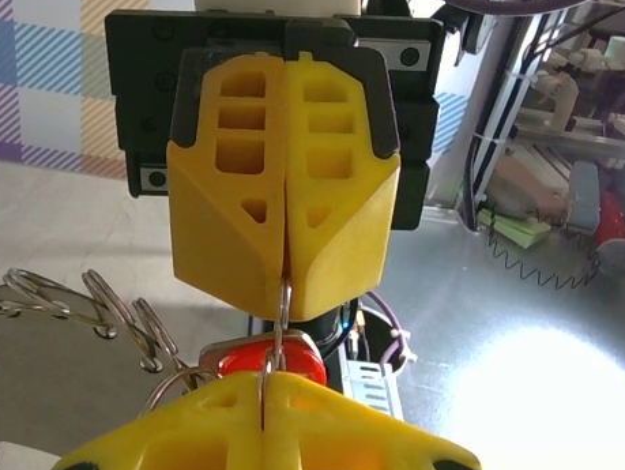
Out of the surface at [106, 76] and the surface at [230, 402], which is closer in?
The surface at [230, 402]
Tell me whether the surface at [170, 105] is closer to the camera than the surface at [313, 304]. Return a boolean.
False
From where the camera sits, does the surface at [515, 230] lie nearer than the surface at [455, 304]? Return a boolean.
False
Find the distance between the surface at [170, 105] and the surface at [455, 304]. No need to be exact.
About 20in
